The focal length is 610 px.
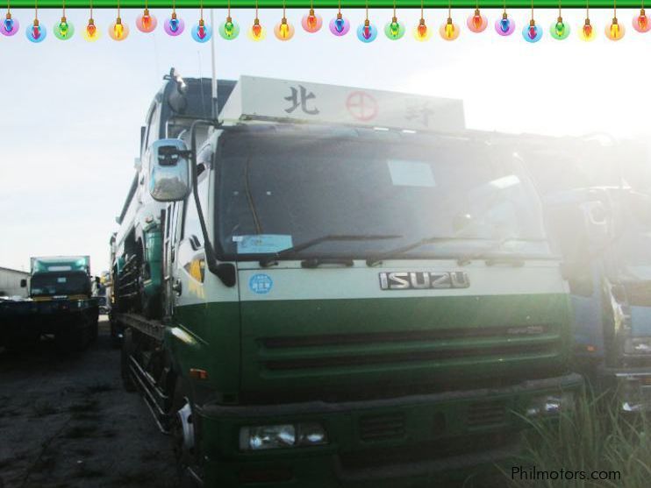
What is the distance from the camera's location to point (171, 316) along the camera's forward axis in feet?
13.8

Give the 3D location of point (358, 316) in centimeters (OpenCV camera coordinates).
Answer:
(17, 37, 307)

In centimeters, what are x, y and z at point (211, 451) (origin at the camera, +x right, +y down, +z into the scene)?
(-54, 99, 289)

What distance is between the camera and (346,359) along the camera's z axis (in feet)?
10.1

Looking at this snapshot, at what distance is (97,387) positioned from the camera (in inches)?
333

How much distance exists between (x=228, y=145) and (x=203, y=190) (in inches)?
11.5

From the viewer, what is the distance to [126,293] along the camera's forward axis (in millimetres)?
8523

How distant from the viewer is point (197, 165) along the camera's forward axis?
12.1 feet

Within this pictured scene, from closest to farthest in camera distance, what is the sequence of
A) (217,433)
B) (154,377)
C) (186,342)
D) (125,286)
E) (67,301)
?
(217,433) → (186,342) → (154,377) → (125,286) → (67,301)

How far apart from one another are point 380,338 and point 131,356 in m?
5.17

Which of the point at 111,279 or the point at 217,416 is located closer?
the point at 217,416

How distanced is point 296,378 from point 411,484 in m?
0.78

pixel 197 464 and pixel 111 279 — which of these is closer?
pixel 197 464

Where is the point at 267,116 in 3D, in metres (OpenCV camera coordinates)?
(-0.35, -0.77, 3.69)

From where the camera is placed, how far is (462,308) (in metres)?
3.28

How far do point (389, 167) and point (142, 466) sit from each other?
2.94m

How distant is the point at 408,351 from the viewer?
3178 mm

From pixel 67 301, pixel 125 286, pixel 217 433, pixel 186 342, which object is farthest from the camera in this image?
pixel 67 301

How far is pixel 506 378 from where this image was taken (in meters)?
3.48

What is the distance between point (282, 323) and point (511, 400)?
1349mm

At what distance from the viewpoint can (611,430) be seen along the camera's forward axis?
150 inches

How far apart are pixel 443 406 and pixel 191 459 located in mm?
1380

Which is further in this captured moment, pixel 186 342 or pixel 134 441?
pixel 134 441
